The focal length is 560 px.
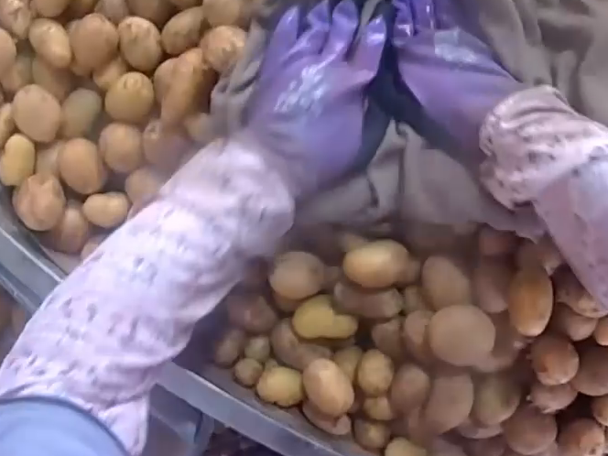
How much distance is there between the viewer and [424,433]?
450 millimetres

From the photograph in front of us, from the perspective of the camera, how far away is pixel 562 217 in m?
0.319

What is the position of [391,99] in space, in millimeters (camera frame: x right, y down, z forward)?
(64, -96, 410)

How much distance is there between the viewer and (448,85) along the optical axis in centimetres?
38.2

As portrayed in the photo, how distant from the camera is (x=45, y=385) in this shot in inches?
10.14

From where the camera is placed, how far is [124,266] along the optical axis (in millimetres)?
313

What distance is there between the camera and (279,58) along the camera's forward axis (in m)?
0.392

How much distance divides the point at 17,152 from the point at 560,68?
45.1 centimetres

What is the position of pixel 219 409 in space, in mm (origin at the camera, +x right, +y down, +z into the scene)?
(-75, 146, 441)

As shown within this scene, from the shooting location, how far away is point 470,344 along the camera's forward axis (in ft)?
1.296

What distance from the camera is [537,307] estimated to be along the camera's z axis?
401 mm

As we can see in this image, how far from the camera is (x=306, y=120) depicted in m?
0.382

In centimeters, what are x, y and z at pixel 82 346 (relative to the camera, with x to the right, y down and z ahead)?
(-12.2, 6.3, 28.1)
